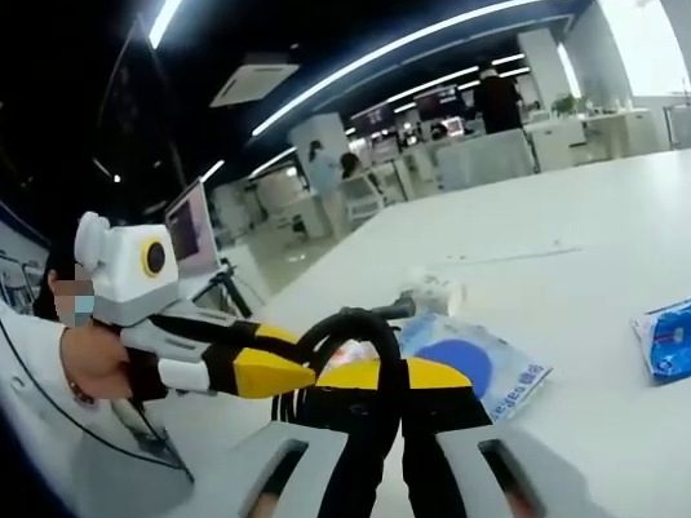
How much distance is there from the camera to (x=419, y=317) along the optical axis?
0.38m

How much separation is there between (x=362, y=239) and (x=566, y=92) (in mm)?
5661

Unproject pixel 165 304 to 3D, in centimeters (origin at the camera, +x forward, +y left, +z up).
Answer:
(18.0, 14.3, -3.8)

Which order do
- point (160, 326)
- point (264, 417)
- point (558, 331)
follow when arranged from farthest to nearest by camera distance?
point (264, 417) > point (558, 331) > point (160, 326)

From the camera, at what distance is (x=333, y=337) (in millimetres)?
162

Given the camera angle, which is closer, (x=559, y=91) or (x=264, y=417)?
(x=264, y=417)

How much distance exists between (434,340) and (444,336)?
1.5 cm

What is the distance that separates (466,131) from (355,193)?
5.776ft

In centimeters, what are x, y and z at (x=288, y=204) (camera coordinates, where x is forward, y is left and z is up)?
(495.4, 107.0, 98.6)

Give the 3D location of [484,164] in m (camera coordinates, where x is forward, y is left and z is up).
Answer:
(1.081, -0.630, 0.429)

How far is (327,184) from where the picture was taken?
365.2 centimetres

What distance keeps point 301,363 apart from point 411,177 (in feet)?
12.83

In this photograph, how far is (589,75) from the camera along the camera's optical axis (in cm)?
261.5

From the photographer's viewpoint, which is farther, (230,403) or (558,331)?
(230,403)

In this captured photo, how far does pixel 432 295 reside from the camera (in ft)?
1.22

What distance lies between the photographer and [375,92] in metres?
4.58

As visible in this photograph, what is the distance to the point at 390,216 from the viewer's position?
1.08 metres

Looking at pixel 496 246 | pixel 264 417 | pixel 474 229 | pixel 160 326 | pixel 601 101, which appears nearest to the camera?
pixel 160 326

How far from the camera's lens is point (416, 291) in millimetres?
391

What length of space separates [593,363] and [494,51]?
5918 mm

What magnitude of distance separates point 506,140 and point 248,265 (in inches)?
78.60

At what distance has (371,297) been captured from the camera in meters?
0.55

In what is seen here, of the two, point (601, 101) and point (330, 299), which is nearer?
point (330, 299)
